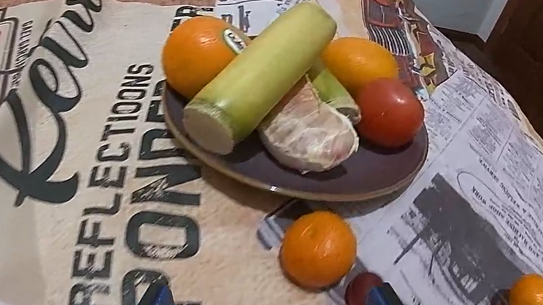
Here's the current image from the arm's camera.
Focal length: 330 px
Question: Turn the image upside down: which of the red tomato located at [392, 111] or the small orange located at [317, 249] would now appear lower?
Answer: the red tomato

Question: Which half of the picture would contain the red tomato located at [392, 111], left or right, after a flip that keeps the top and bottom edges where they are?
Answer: left

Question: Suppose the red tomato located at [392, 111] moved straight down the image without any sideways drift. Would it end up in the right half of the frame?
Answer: yes

